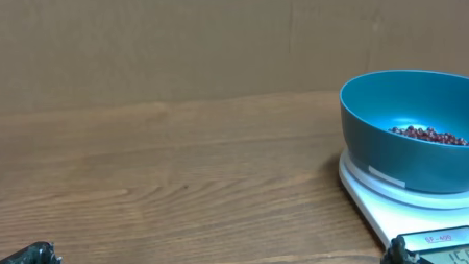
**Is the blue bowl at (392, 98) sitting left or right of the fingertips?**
From the hand's current position, the blue bowl is to the right.

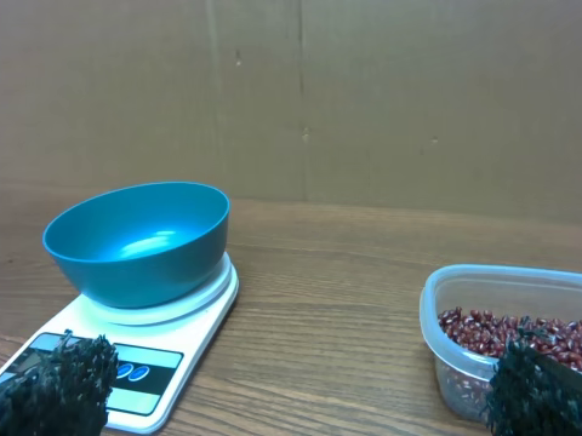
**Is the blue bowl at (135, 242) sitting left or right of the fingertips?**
From the hand's current position, the blue bowl is to the left.

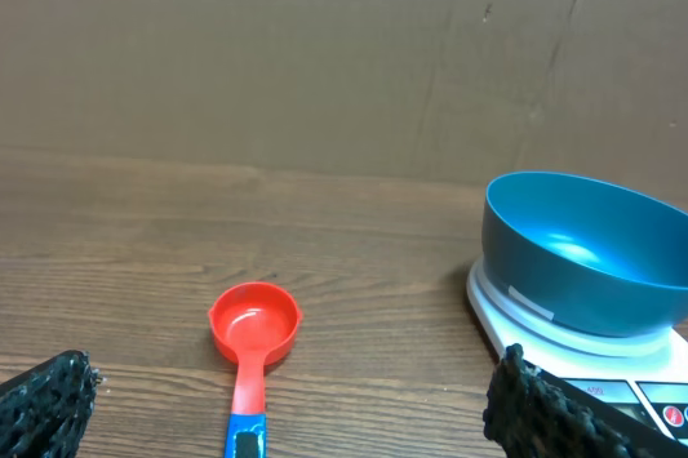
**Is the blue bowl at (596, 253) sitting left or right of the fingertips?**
From the hand's current position, the blue bowl is to the right.

